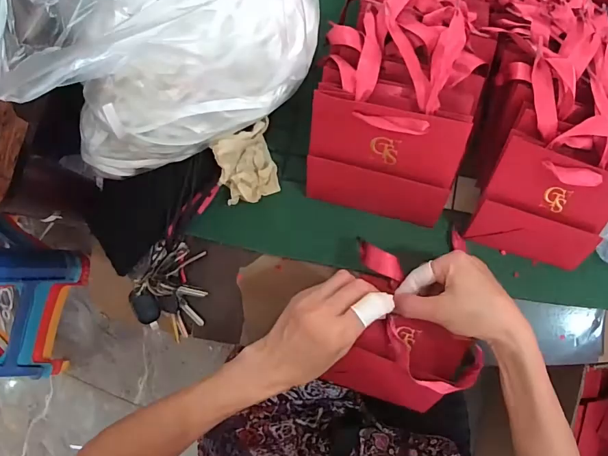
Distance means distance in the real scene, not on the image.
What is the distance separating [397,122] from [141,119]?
22.9 centimetres

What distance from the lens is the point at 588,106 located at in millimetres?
323

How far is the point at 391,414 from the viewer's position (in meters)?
0.517

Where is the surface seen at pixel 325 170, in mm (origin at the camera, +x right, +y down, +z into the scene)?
(21, -56, 409)

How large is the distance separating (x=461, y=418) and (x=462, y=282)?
0.286m

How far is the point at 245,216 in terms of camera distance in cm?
46.3

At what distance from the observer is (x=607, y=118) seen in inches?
11.61

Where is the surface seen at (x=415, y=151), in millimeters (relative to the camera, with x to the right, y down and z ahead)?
(100, -69, 370)

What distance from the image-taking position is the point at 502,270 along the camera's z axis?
426 millimetres

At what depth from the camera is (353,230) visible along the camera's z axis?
44.7 centimetres

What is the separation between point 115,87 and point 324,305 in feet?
0.842

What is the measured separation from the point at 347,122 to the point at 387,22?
0.100 meters

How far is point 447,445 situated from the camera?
1.538 feet

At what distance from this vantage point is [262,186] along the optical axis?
45.0 cm

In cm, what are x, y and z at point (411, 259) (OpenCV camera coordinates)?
(11.5, 3.4, 44.5)

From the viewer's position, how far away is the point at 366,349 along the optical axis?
0.413 metres
